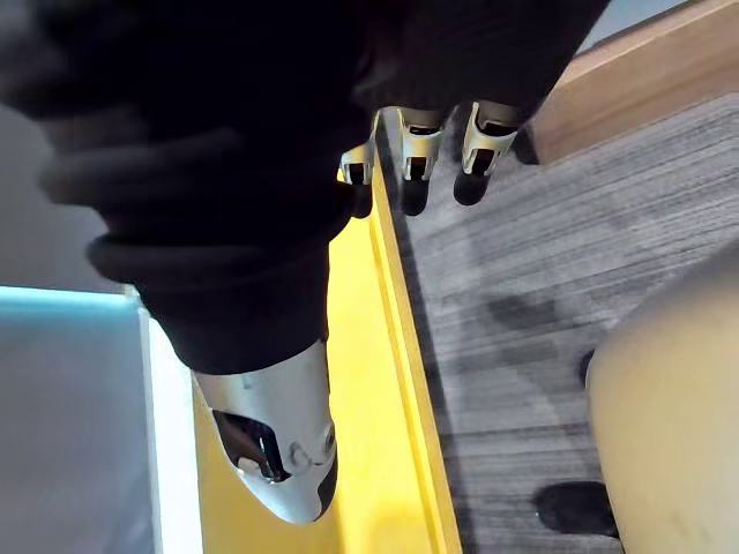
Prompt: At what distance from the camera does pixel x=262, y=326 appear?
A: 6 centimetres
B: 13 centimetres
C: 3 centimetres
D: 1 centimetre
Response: A

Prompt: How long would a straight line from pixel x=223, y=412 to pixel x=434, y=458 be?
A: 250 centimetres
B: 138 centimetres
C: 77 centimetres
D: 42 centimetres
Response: D

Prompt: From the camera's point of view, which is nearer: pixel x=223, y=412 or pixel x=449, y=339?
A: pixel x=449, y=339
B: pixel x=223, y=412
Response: B

